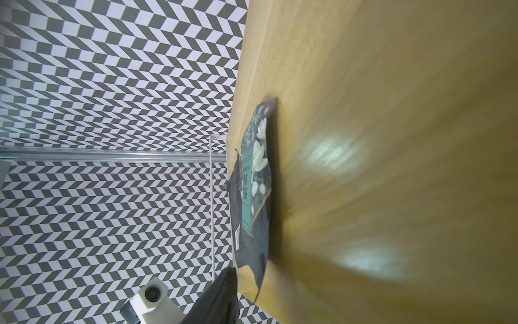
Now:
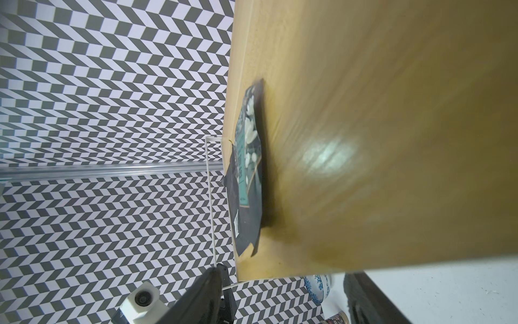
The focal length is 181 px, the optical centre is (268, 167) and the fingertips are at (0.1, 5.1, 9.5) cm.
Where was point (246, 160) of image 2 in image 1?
[253, 188]
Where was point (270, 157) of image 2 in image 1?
[281, 190]
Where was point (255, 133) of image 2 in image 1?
[265, 161]
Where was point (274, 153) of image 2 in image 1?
[286, 189]
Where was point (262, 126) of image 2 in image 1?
[273, 152]
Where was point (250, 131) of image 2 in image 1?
[260, 157]
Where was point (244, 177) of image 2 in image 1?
[249, 203]
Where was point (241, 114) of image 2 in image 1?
[250, 129]
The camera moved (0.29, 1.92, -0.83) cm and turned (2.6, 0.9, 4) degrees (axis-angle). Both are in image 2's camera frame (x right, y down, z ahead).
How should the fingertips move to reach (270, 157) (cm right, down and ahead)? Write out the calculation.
Match in image 1: (281, 190)
Lens distortion: small
Without the rotation = (281, 190) rotated by (-2.6, -0.9, -4) degrees = (280, 197)
Parallax in y = 197 - 157 = 40 px
Pixels from centre = 197 - 167 = 30 px
Depth = (focal length * move down - pixels from centre * move ahead) / parallax = (181 * 1.92 - 30 * (-0.83)) / 40 = (347.52 - (-24.9)) / 40 = 372.42 / 40 = 9.3 cm
Right of the camera = (x - centre x) * depth / focal length = (270 - 268) * 9.3 / 181 = 0.1 cm
Down from the camera = (y - centre y) * depth / focal length = (157 - 167) * 9.3 / 181 = -0.5 cm
From the fingertips = (right, down, depth) - fingertips = (0.1, -0.5, 9.3) - (0.1, 5.1, 9.5) = (0.0, -5.6, -0.2) cm
Between the fingers? no
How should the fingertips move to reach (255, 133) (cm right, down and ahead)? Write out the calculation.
Match in image 1: (265, 161)
Lens distortion: small
Without the rotation = (265, 161) rotated by (-2.6, -0.9, -4) degrees = (262, 170)
Parallax in y = 170 - 133 = 37 px
Pixels from centre = 170 - 167 = 3 px
Depth = (focal length * move down - pixels from centre * move ahead) / parallax = (181 * 1.92 - 3 * (-0.83)) / 37 = (347.52 - (-2.49)) / 37 = 350.01 / 37 = 9.5 cm
Right of the camera = (x - centre x) * depth / focal length = (255 - 268) * 9.5 / 181 = -0.7 cm
Down from the camera = (y - centre y) * depth / focal length = (133 - 167) * 9.5 / 181 = -1.8 cm
From the fingertips = (right, down, depth) - fingertips = (-0.7, -1.8, 9.5) - (0.1, 5.1, 9.5) = (-0.8, -6.9, 0.0) cm
Between the fingers? no
